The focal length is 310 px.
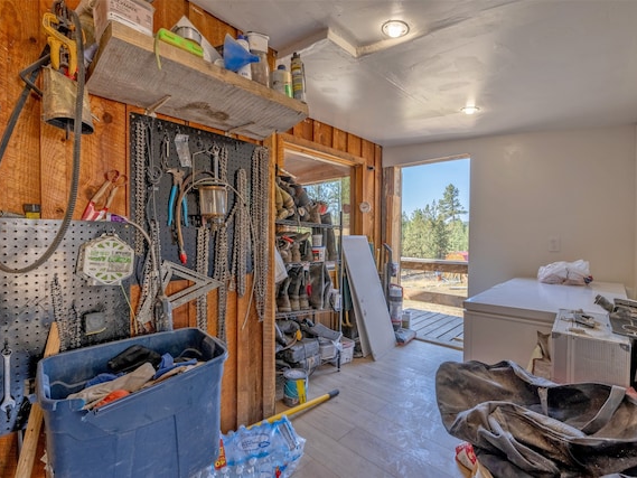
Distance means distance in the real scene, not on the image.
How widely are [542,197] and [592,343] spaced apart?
8.46 ft

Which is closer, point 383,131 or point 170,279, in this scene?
point 170,279

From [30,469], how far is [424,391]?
7.69ft

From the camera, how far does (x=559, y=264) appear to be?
2.89 metres

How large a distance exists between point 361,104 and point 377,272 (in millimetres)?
1936

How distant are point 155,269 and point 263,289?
24.9 inches

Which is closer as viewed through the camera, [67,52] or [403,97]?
[67,52]

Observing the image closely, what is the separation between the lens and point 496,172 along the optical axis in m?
3.49

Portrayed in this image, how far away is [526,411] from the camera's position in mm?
865

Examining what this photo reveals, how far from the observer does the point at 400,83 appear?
2.27m

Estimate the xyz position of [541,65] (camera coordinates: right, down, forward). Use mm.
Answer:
(1398, -1090, 1994)

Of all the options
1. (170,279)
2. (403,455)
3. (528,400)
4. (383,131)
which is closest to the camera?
(528,400)

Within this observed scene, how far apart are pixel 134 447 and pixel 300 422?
4.35 ft

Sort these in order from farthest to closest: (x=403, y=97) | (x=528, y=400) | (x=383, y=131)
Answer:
(x=383, y=131) → (x=403, y=97) → (x=528, y=400)

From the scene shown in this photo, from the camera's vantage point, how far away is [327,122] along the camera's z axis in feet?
10.4

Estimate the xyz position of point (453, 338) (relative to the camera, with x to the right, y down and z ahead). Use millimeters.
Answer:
(1580, 1165, 3693)

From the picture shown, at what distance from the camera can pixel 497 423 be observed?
2.77 ft

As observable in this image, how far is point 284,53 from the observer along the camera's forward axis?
1846mm

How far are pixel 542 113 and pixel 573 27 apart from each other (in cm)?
133

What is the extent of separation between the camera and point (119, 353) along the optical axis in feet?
4.09

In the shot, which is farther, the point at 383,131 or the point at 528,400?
the point at 383,131

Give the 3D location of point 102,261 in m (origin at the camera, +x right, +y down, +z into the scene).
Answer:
(-0.87, 0.09, 1.25)

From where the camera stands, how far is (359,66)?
2033 millimetres
